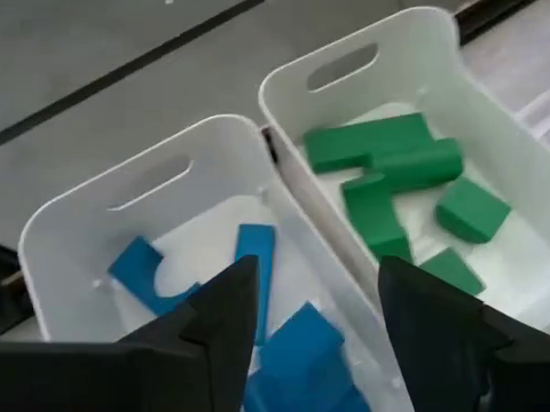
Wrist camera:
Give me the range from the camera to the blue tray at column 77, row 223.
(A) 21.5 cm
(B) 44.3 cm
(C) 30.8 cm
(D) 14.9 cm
(A)

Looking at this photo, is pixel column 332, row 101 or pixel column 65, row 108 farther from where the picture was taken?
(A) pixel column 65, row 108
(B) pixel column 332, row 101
(A)

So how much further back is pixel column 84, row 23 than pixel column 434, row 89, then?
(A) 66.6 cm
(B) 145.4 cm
(B)

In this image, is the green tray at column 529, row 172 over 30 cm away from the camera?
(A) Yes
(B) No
(B)

